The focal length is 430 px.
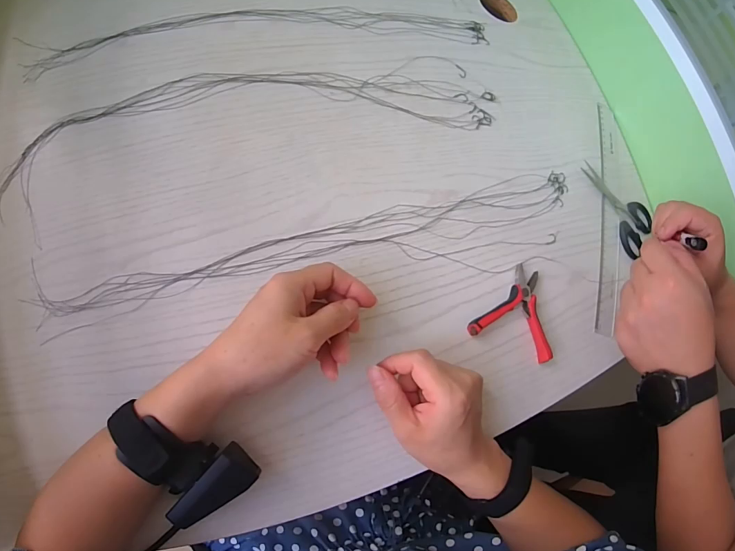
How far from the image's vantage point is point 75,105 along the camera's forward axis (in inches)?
10.88

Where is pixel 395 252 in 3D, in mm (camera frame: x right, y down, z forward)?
(23, -19, 345)

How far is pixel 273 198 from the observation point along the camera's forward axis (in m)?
0.32

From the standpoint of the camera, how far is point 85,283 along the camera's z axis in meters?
0.26

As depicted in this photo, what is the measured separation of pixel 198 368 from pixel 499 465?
0.771ft

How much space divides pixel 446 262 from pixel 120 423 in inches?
10.93

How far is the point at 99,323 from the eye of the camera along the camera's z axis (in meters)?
0.26

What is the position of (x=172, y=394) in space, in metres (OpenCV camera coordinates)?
(-0.111, 0.070, 0.219)

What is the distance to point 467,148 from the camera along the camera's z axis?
0.39 metres

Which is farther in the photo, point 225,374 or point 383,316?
point 383,316

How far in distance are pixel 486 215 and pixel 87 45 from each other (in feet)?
1.35

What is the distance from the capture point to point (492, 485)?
0.29m

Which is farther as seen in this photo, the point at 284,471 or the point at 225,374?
the point at 284,471

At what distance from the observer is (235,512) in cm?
27.0

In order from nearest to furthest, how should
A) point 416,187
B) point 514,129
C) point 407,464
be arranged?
point 407,464 → point 416,187 → point 514,129

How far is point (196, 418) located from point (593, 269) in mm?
402

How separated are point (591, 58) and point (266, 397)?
59.5cm

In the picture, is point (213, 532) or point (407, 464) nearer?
point (213, 532)

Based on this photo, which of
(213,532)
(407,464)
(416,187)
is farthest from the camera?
(416,187)

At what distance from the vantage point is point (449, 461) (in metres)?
0.28

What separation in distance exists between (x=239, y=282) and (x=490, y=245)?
0.22 metres

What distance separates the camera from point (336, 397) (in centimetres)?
31.2

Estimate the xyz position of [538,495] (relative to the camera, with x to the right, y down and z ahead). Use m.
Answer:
(0.142, 0.184, 0.298)
